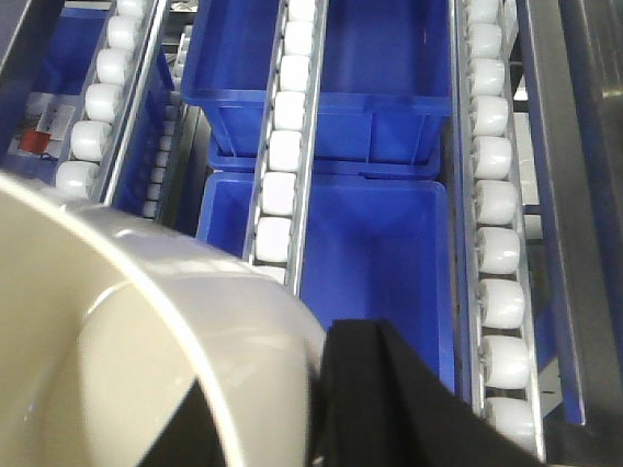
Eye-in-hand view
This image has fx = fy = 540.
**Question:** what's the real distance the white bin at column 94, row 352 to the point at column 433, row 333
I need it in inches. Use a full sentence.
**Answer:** The actual distance between the white bin at column 94, row 352 and the point at column 433, row 333 is close to 24.0in.

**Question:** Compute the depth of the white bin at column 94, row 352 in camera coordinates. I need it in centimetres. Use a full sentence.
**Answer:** Measured from the camera, the white bin at column 94, row 352 is 16.9cm away.

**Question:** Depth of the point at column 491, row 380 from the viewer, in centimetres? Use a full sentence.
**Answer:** The camera is separated from the point at column 491, row 380 by 32.9cm.

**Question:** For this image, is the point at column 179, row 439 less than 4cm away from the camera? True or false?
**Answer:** false

